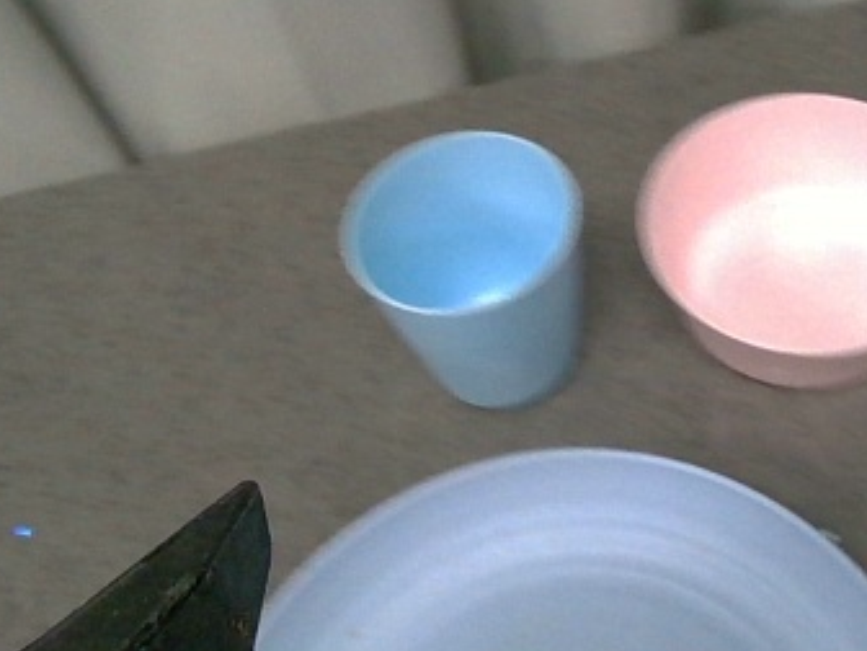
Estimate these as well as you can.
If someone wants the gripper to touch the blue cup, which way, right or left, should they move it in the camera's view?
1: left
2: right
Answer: 1: left
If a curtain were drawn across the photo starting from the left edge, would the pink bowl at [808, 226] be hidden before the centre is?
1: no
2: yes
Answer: 1: no
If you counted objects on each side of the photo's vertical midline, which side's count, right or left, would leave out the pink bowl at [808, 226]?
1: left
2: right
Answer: 1: left
